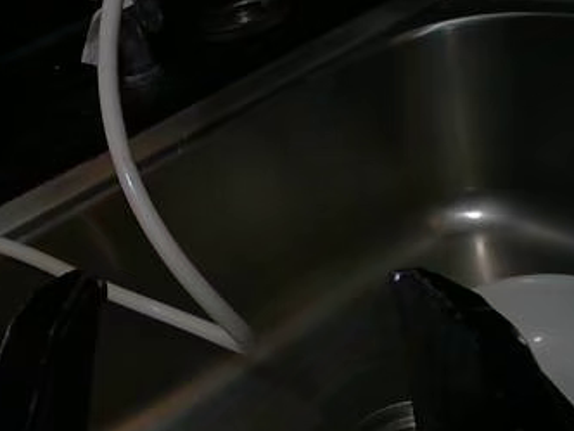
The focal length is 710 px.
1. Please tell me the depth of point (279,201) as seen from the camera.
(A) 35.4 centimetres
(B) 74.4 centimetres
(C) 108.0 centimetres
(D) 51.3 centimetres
D
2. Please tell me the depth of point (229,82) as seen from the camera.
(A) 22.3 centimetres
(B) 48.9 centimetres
B
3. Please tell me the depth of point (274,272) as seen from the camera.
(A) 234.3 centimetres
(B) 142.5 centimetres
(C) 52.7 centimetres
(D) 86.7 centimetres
C
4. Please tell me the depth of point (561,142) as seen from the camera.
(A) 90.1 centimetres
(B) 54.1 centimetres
B
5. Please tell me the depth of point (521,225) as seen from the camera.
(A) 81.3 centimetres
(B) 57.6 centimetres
B
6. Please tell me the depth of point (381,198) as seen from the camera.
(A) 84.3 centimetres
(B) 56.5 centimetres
B
